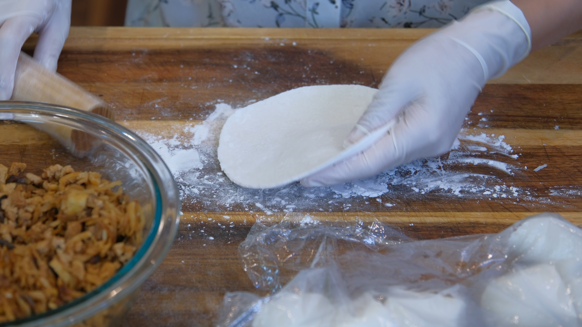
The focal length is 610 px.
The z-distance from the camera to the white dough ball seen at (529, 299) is 325 millimeters.
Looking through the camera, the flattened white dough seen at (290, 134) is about 448 millimeters away.
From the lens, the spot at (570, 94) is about 500 millimeters away.
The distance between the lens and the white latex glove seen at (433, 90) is 412 millimeters.
